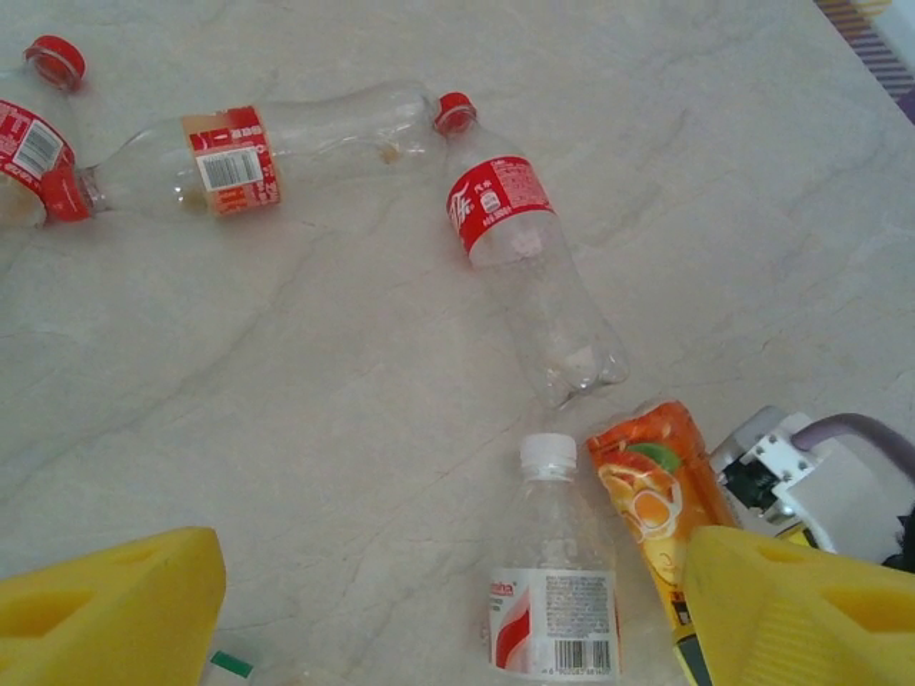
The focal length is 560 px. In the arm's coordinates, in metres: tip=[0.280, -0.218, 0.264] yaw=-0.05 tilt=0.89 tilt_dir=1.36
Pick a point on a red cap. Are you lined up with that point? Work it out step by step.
Red cap: at (62, 196)
Spot straight below the gripper: (364, 584)
Offset right in the picture ≈ -0.187 m
Offset up in the picture ≈ 0.203 m
Picture right, in the arm's axes = (cos(yaw), sin(yaw)) = (cos(-0.05), sin(-0.05)) = (0.999, -0.050)
Picture up, in the arm's axes = (-sin(yaw), cos(yaw)) = (0.050, 0.999)
Move = offset right × picture right + offset up × picture up = -0.187 × (0.999, -0.050) + 0.203 × (0.050, 0.999) = (-0.177, 0.212) m
Goal = tip + move = (0.280, -0.218) + (-0.177, 0.212) = (0.103, -0.006) m
Length of the move = √((-0.177)² + 0.212²) = 0.276 m
Lined up (within 0.02 m)? 0.276 ≥ 0.02, so no
